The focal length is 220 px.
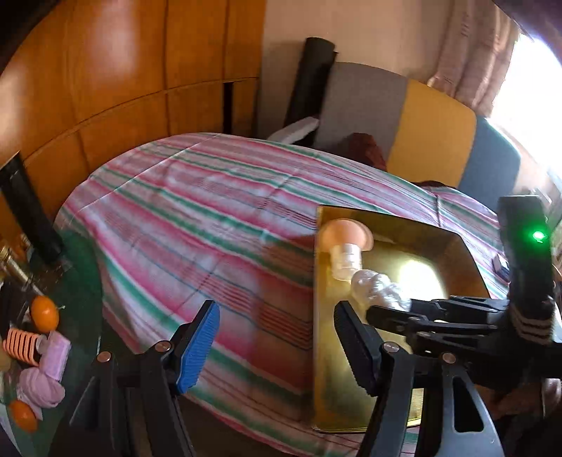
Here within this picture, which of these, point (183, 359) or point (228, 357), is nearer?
point (183, 359)

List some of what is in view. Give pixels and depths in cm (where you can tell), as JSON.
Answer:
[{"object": "green glass side table", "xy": [81, 316]}, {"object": "shallow gold box", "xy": [318, 281]}, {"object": "striped bedspread", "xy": [211, 211], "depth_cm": 34.5}]

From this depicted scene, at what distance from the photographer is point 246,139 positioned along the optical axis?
1.920 ft

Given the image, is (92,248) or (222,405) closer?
(222,405)

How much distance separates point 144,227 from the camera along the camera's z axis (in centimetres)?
30.5

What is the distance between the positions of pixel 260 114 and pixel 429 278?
4.560ft

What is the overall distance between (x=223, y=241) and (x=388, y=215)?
24.7cm

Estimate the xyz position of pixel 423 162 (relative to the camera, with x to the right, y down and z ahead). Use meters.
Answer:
(0.676, -0.377, 0.769)

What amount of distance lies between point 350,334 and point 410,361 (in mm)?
32

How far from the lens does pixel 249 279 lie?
0.849ft

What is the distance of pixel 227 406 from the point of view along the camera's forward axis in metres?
0.16

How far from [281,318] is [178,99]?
908mm

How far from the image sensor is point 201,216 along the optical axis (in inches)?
13.18

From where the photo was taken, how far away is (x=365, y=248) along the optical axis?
0.879ft

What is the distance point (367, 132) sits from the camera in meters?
0.83

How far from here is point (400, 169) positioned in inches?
33.14

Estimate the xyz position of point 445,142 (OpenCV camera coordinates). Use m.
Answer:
(0.766, -0.464, 0.672)

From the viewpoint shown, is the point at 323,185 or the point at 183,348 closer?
the point at 183,348
